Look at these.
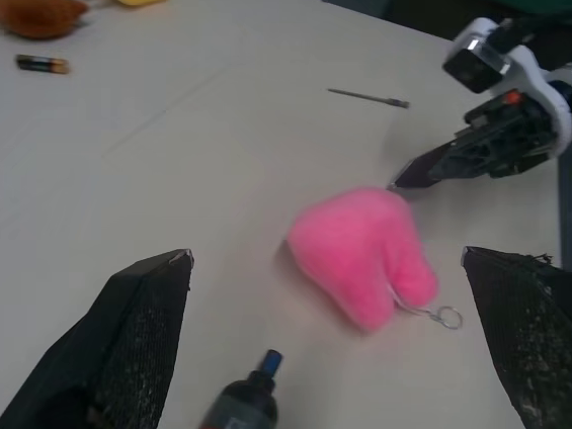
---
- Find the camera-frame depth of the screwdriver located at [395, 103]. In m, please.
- 0.468 m
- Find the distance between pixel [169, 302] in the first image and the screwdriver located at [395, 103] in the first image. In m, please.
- 0.439 m
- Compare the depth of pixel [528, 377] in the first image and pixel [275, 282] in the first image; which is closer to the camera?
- Pixel [528, 377] in the first image
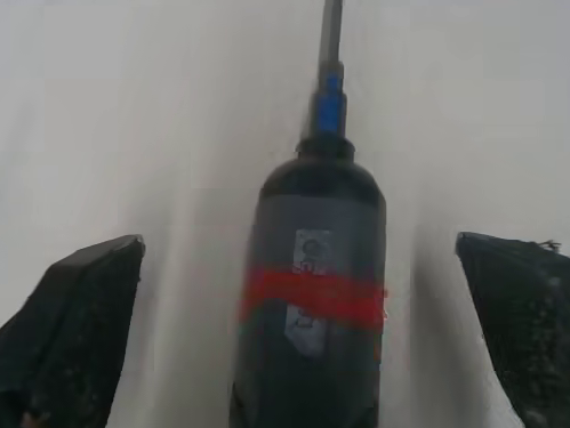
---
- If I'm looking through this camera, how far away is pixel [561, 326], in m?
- 0.068 m
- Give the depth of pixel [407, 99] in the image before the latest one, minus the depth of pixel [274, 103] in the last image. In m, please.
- 0.332 m
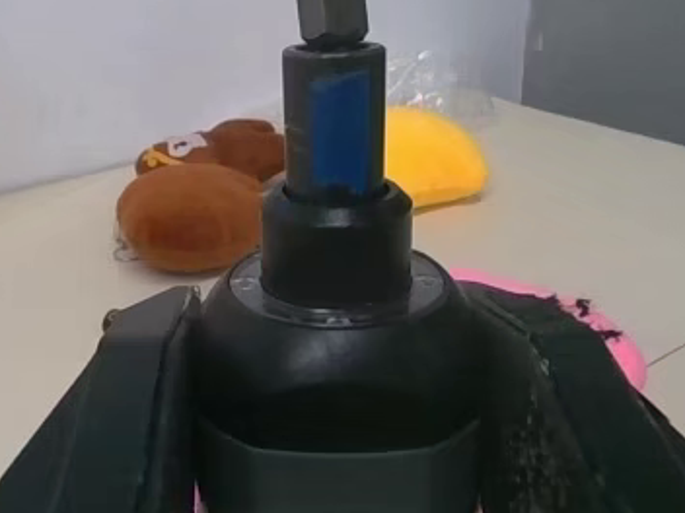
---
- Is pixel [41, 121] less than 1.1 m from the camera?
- Yes
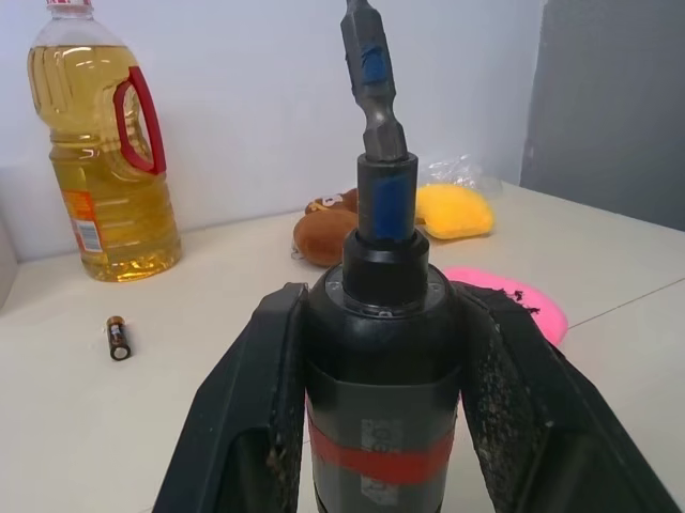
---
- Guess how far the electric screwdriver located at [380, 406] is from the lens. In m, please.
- 0.079 m
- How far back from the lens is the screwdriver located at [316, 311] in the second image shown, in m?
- 0.093 m
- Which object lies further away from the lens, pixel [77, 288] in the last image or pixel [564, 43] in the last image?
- Pixel [564, 43] in the last image
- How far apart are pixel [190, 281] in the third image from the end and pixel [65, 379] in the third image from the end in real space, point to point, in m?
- 0.070 m
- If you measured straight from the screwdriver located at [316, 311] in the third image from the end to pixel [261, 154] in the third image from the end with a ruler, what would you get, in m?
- 0.065 m
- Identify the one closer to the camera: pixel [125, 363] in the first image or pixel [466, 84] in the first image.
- Pixel [125, 363] in the first image
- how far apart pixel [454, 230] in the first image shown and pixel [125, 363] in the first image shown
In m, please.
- 0.317 m
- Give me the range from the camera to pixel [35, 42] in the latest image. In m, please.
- 0.351 m
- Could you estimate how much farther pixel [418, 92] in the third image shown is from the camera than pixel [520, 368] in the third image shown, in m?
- 0.575 m
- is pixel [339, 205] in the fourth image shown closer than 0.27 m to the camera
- No
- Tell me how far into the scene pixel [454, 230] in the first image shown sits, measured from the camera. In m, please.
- 0.332 m
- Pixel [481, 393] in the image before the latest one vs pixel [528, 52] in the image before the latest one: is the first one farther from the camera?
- No
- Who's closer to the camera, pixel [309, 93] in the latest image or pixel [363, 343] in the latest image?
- Pixel [363, 343] in the latest image
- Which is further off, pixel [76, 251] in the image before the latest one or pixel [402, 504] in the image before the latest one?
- Pixel [76, 251] in the image before the latest one
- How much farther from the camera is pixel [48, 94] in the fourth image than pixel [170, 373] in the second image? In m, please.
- 0.233 m
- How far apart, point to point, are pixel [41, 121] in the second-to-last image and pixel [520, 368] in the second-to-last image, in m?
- 0.509 m
